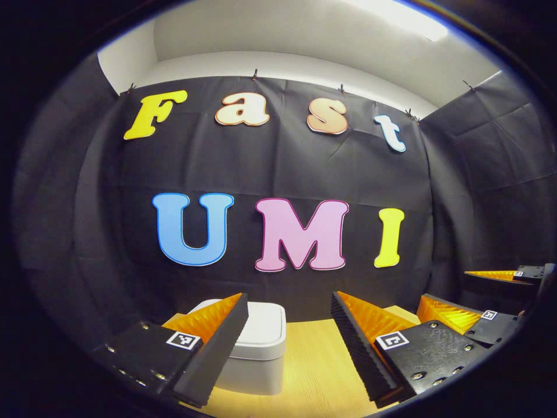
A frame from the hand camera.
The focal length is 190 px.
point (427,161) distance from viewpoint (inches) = 30.3
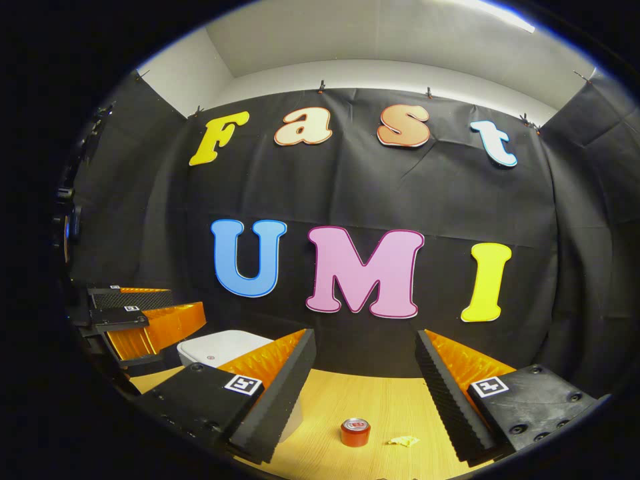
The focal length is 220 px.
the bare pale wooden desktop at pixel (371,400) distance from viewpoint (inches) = 18.9
